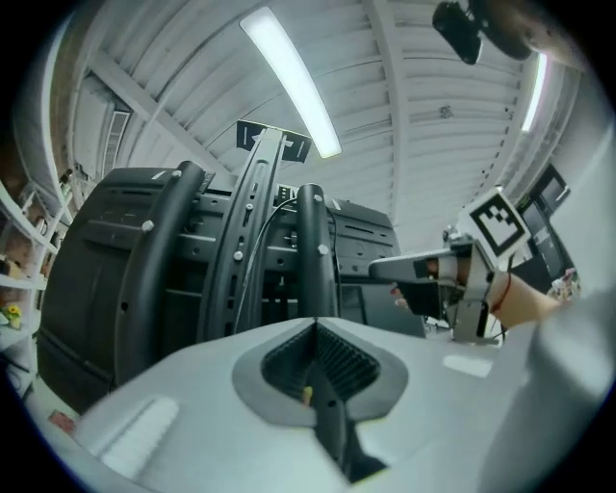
**Question:** What distance separates the point at 330,297 from the camera? I need it in centimeters.
**Answer:** 16.6 cm

**Question:** What's the front-to-back distance from the point at 263,164 to the point at 378,201, relative to the camera? I need it in centimeters.
**Answer:** 196.5 cm

**Question:** Give the depth of the point at 205,128 relative to the camera. I need it in centimeters.
**Answer:** 105.6 cm

**Question:** I need to know which is nearer the camera, the point at 185,215 or the point at 422,149.
**Answer:** the point at 185,215

